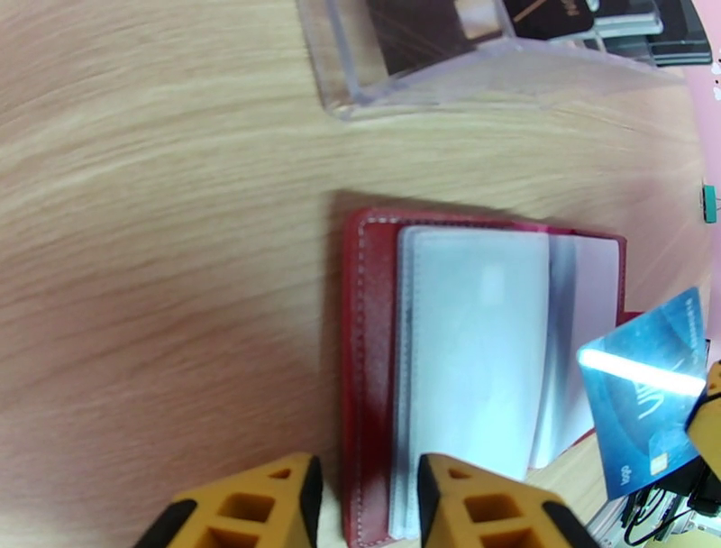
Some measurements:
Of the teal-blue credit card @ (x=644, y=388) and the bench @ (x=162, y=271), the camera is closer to the bench.
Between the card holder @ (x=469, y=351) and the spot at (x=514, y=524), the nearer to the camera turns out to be the spot at (x=514, y=524).
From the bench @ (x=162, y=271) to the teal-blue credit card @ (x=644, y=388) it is 15.1 cm.
